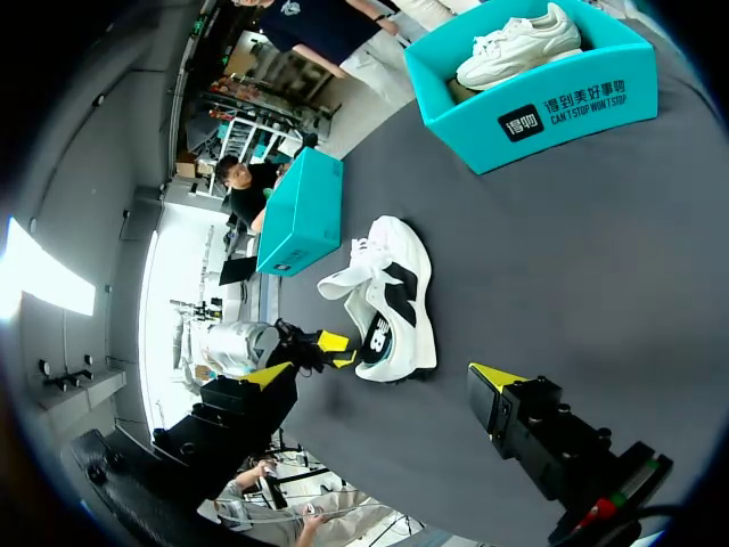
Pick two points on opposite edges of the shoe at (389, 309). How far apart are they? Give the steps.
Actual size ≈ 23.9 cm
Opposite edges: (358, 239), (416, 368)
Size in the image = √((416 − 358)² + (368 − 239)²) = 141 px
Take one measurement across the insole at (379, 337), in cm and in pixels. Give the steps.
Actual size ≈ 7.1 cm
Opposite edges: (370, 364), (386, 320)
Size in the image = √((386 − 370)² + (364 − 320)²) = 47 px
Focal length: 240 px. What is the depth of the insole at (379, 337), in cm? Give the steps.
Distance = focal length × actual size ÷ size in the image = 240 × 7.1 ÷ 47 = 36.3 cm
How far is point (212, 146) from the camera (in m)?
2.542
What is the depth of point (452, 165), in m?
0.384
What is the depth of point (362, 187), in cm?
58.9
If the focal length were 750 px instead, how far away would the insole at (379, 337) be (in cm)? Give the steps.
Distance = focal length × actual size ÷ size in the image = 750 × 7.1 ÷ 47 = 113.3 cm
